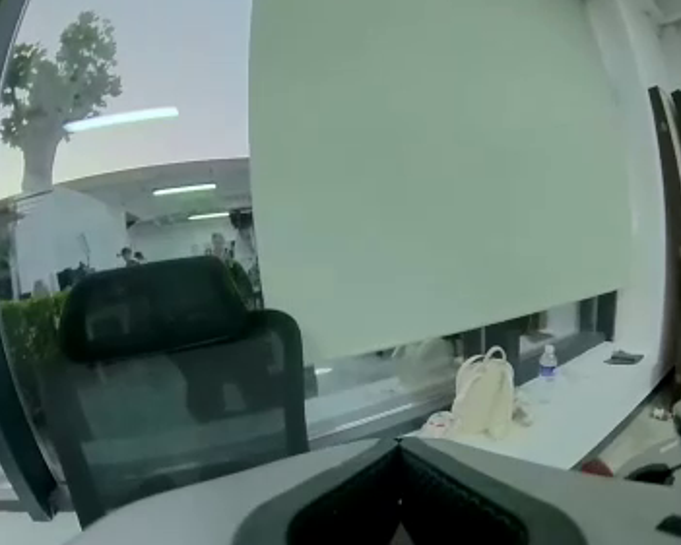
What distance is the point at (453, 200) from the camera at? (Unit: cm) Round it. 80
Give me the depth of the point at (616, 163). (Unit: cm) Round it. 105
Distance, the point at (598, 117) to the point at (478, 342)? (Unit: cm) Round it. 127
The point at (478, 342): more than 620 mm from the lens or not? yes
